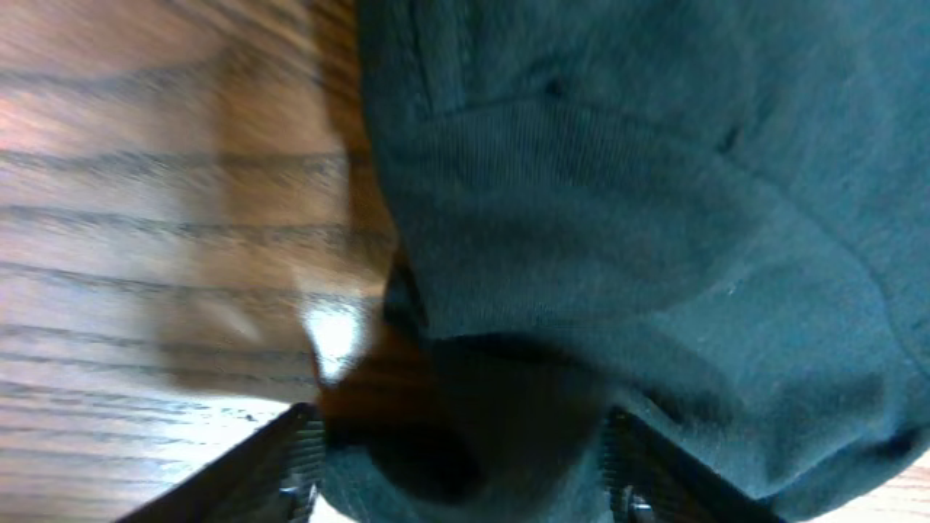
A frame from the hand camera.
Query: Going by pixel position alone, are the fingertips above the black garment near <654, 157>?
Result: no
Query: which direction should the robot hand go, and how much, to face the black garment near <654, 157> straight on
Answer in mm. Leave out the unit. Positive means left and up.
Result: -34, +52
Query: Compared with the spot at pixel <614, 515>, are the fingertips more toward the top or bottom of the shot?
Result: top
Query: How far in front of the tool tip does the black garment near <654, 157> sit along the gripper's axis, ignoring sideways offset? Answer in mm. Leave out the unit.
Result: 11
